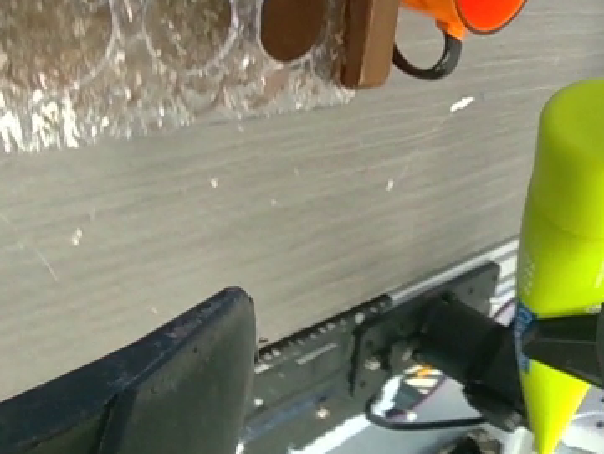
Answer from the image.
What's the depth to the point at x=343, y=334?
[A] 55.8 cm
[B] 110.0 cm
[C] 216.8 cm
A
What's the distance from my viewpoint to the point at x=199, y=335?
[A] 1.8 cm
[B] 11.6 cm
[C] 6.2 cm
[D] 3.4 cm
B
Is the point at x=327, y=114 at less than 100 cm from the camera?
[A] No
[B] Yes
B
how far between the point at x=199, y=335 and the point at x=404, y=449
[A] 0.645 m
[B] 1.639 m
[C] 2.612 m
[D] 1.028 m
A
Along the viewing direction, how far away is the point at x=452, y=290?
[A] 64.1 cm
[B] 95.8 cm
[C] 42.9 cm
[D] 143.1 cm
A
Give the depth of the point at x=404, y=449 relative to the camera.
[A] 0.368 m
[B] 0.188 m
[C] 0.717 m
C
